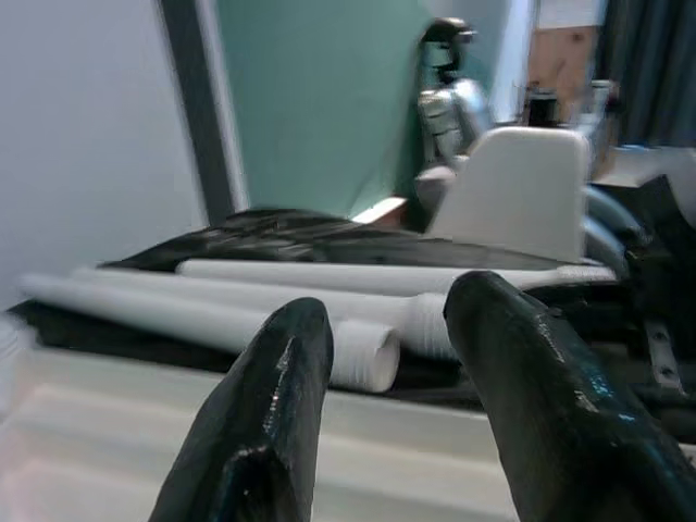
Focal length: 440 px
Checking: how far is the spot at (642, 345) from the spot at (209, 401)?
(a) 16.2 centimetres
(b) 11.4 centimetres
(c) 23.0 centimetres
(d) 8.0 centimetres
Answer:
(c) 23.0 centimetres
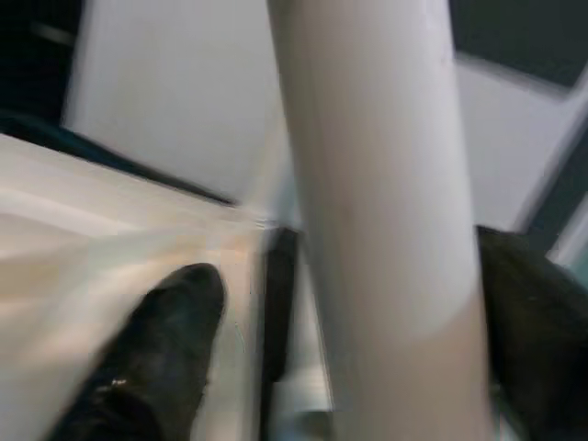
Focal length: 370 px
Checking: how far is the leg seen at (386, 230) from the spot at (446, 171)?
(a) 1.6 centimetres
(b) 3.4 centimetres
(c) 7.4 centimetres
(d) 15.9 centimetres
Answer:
(a) 1.6 centimetres
